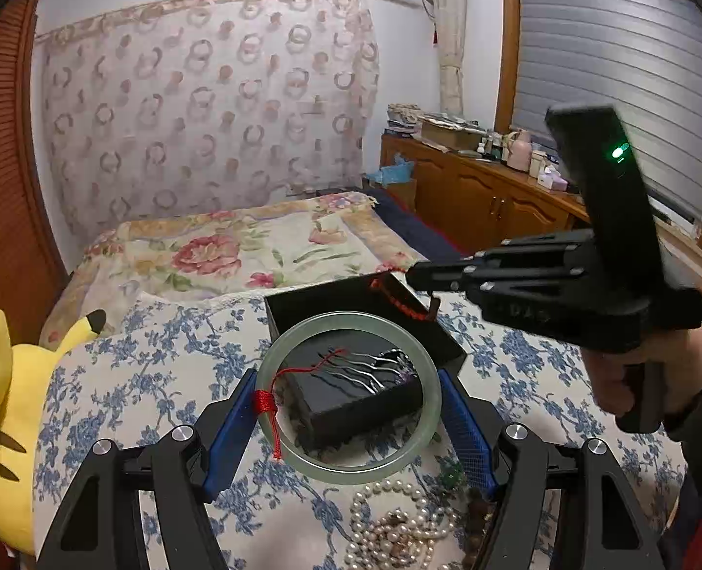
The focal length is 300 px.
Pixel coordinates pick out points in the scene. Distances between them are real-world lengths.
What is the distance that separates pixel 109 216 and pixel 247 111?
1147 millimetres

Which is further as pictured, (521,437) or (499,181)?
(499,181)

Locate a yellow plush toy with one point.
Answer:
[3,403]

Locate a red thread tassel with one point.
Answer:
[268, 410]

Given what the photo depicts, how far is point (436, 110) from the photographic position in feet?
6.429

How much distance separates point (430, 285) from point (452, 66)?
221.8cm

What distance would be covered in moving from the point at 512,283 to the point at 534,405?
18.4 cm

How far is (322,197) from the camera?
4.662 ft

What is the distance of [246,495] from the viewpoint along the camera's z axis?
0.164m

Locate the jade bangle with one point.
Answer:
[346, 396]

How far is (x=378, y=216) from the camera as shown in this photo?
50.31 inches

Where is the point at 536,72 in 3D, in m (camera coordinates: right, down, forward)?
(1.148, -1.339, 1.250)

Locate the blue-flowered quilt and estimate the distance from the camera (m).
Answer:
(155, 354), 0.262 m

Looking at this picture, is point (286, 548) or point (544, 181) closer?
point (286, 548)

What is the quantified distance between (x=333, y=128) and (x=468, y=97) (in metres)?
1.010

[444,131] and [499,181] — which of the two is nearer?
[499,181]

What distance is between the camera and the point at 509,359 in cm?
28.5

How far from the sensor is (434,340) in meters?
0.250

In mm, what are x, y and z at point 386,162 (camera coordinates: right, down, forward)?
(271, -937, 2162)

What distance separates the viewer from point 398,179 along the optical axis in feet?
6.098

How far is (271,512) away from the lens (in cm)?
15.7

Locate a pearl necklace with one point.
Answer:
(400, 540)
